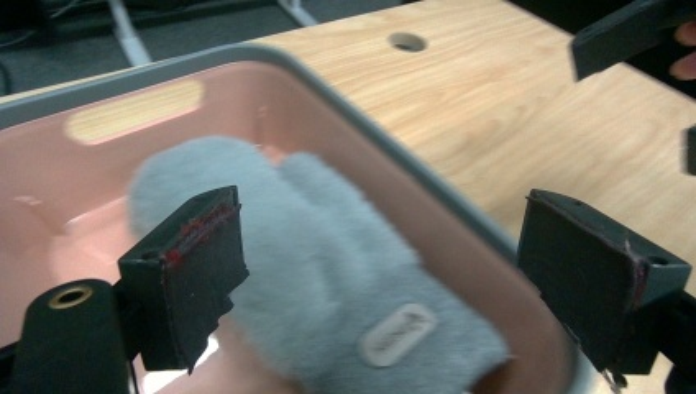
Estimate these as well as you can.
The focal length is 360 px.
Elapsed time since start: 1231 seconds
> Depth to the grey fluffy mitten located at 329,253, please. Measure in cm. No need to be exact.
18 cm
> The surface at 675,160 closer than 23 cm to the lens?
no
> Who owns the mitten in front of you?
I can't tell from the photo who owns the mitten.
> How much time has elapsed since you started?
1231 seconds
> How distant is the surface at 183,76 from the grey fluffy mitten located at 329,253? Measure in cm. No need to be exact.
15 cm
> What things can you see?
A mitten, a plastic bin, a wooden table and gripper jaws.
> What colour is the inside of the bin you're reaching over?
The inside of the bin is pink.
> From where this photo was taken, how far away is the surface at 631,201? Measure in cm. No need to be exact.
32 cm
